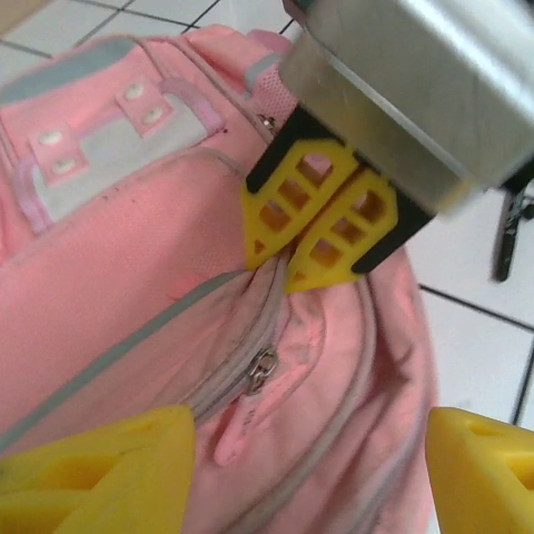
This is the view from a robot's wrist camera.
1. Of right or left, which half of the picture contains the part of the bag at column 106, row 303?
Left
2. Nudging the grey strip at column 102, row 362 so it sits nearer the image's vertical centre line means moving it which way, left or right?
Right
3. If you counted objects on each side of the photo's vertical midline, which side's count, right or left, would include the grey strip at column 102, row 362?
Left
